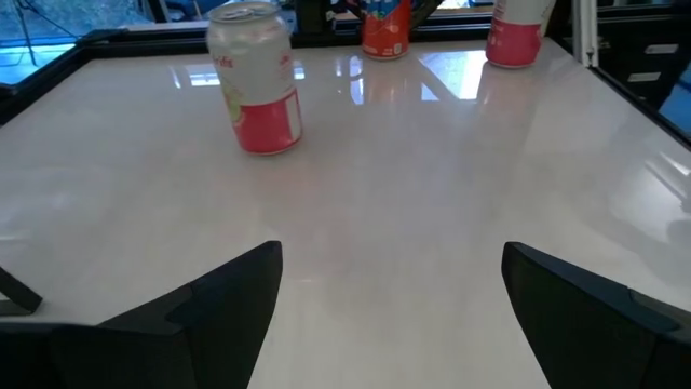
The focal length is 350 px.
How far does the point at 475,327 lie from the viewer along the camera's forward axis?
213 mm

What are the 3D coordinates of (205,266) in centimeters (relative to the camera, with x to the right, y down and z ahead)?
(-10.4, 5.0, 25.4)

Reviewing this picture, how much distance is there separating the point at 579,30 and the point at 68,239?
630 millimetres

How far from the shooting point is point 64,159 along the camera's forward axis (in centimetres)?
35.8

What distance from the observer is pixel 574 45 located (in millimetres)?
480

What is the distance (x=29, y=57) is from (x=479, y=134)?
4.060m

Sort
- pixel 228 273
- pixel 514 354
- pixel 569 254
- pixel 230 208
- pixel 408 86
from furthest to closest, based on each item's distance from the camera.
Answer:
pixel 408 86 > pixel 230 208 > pixel 569 254 > pixel 514 354 > pixel 228 273

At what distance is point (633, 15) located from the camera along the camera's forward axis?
0.539 metres

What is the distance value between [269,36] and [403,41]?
0.263 m

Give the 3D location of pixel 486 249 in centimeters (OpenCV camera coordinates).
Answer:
(10.0, 3.7, 25.4)

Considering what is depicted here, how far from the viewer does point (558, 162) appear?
320mm

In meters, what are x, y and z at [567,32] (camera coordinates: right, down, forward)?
(0.324, -0.244, 0.511)

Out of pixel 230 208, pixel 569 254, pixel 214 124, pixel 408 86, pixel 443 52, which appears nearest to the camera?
pixel 569 254

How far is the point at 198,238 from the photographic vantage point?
274 millimetres

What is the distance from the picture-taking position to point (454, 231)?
10.52 inches

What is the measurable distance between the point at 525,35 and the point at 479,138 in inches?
7.01

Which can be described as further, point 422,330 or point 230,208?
point 230,208

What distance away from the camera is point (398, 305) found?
0.225 meters

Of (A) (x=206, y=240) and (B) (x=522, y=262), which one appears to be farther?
(A) (x=206, y=240)

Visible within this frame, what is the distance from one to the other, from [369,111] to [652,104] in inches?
21.78

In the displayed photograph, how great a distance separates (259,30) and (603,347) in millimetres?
288

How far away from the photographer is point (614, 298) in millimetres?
67

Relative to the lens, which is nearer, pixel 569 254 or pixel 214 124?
pixel 569 254
